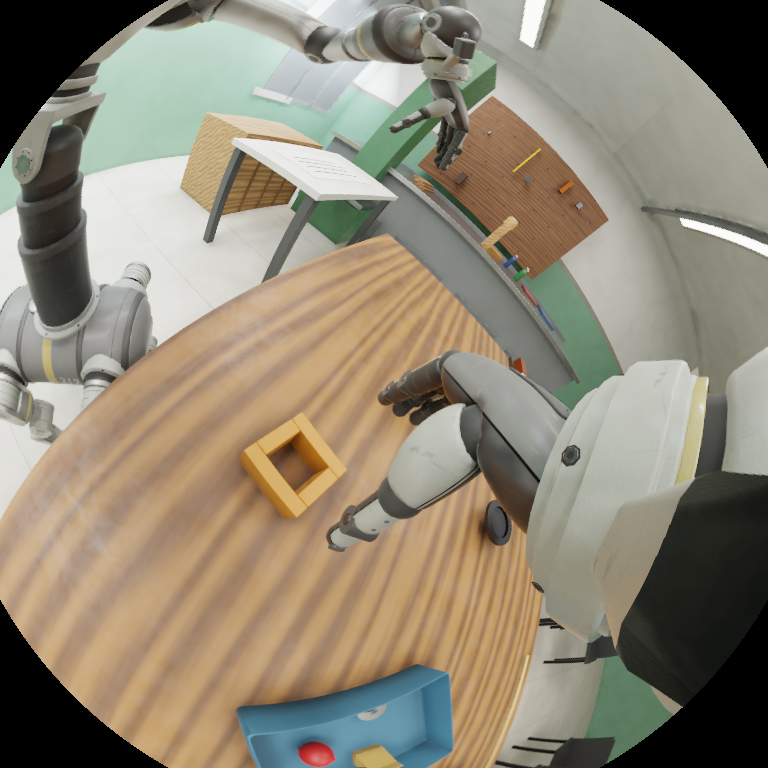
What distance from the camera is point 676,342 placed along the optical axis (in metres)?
2.801

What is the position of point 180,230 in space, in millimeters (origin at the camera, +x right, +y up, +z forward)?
(-1353, 1021, 1186)

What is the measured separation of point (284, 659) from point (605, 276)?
5.072 m

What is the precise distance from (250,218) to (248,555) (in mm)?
2298

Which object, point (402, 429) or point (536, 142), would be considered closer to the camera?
point (402, 429)

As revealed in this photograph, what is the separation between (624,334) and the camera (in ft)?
10.886

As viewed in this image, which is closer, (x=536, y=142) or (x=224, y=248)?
(x=224, y=248)

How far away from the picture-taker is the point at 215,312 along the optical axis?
376 mm

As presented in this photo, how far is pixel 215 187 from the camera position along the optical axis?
1267 millimetres

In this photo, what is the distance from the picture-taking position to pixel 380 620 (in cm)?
28.8

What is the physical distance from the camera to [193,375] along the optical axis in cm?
31.0

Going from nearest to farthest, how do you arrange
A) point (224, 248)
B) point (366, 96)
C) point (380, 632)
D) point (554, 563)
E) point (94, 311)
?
1. point (554, 563)
2. point (380, 632)
3. point (94, 311)
4. point (224, 248)
5. point (366, 96)

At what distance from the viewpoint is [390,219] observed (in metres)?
2.304

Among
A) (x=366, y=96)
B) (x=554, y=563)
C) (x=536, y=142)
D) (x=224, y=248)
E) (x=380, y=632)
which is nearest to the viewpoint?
(x=554, y=563)

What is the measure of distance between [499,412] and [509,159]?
4.101 m

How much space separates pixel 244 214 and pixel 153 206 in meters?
0.782

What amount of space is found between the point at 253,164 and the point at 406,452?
2.208 metres

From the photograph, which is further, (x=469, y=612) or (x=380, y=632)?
(x=469, y=612)

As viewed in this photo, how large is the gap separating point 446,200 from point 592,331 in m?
3.303

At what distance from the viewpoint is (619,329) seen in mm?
3321

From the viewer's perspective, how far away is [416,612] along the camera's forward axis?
0.325 meters

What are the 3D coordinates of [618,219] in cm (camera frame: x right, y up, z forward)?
(358.1, 251.2, 234.3)

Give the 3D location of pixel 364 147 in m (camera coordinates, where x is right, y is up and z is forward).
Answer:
(-0.177, 2.151, 1.735)
